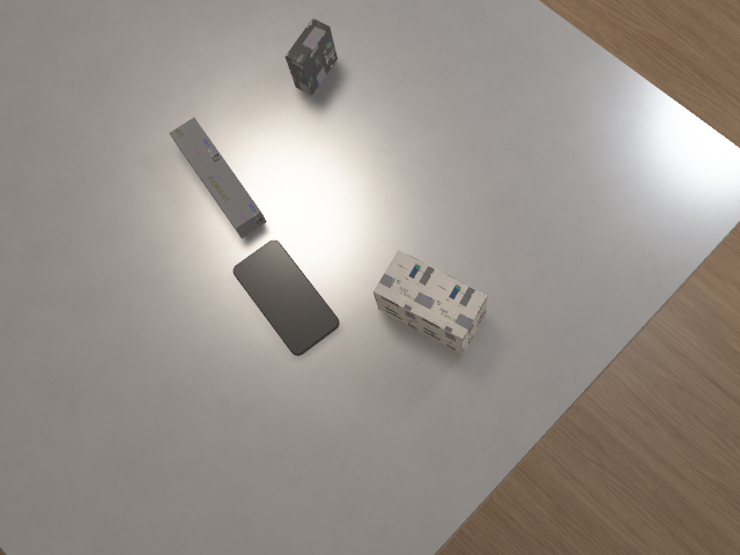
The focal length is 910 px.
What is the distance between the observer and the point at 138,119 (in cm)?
137.8

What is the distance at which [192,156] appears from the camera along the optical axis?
1.305 meters

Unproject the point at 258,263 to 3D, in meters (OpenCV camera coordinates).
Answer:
(-0.155, -0.020, 1.275)

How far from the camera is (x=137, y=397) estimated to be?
1.238 m

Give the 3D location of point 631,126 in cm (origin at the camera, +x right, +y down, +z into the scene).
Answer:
(37.4, -21.5, 129.3)

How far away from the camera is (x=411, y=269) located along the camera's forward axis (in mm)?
1174

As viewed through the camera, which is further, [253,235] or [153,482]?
[253,235]

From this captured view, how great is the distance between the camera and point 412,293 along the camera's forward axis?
45.83 inches

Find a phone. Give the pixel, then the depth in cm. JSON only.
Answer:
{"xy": [286, 297], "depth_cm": 125.4}

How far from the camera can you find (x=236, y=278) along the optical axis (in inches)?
50.09

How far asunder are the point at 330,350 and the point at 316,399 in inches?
2.68

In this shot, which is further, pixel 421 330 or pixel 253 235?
pixel 253 235

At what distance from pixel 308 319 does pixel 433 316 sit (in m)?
0.186

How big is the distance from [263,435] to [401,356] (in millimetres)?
210

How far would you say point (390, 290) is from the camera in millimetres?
1168

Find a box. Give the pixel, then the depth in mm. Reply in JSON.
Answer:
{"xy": [430, 302], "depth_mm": 1158}

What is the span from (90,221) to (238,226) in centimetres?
23.3

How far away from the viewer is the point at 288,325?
1.241m
